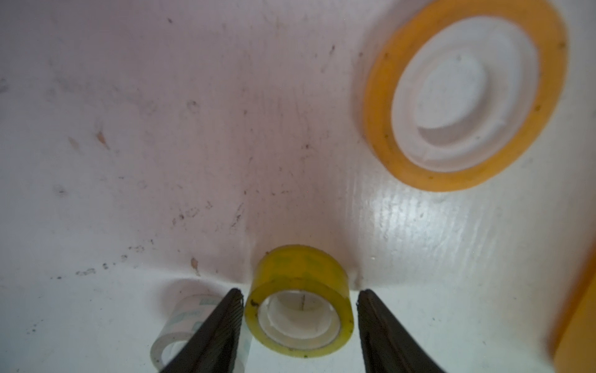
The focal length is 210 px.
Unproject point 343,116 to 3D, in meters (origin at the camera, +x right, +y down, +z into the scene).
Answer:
(0.016, -0.022, 0.072)

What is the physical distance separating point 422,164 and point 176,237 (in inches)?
4.14

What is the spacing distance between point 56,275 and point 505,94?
207mm

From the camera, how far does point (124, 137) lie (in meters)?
0.079

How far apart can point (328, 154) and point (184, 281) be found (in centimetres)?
9.4

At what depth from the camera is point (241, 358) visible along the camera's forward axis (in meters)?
0.102

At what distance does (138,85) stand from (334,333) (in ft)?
0.386

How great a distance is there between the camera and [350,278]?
100mm

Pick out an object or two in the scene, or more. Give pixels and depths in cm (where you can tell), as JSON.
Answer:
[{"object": "yellowish roll", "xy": [300, 323], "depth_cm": 10.1}, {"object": "clear roll", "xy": [173, 329]}, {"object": "orange roll", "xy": [464, 93], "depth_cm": 6.7}]

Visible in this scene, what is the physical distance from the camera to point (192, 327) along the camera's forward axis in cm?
9.6

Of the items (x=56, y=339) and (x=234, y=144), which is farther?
(x=56, y=339)

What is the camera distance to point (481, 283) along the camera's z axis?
97 mm

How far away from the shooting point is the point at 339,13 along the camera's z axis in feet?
0.201

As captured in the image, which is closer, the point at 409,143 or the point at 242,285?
the point at 409,143

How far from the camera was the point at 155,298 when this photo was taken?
11.2 centimetres

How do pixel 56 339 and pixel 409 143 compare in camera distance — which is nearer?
pixel 409 143

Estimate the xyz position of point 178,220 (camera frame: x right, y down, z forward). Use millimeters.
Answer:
(-53, 15, 92)

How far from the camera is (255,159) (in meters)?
0.080
